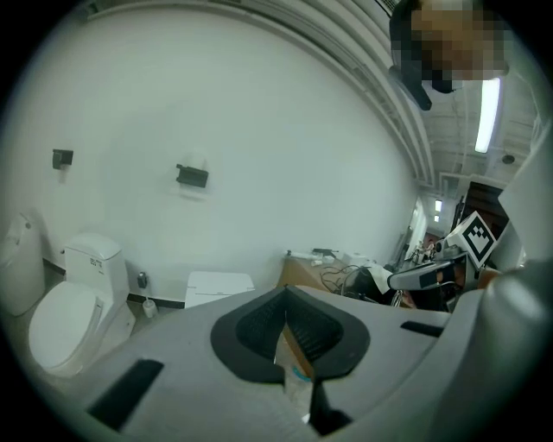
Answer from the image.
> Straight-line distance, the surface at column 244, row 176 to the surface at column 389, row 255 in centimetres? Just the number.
340.9
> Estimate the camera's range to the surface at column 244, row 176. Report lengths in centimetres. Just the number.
79.9
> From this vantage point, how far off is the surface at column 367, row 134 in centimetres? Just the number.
118.0
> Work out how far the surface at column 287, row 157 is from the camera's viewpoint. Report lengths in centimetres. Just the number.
88.1
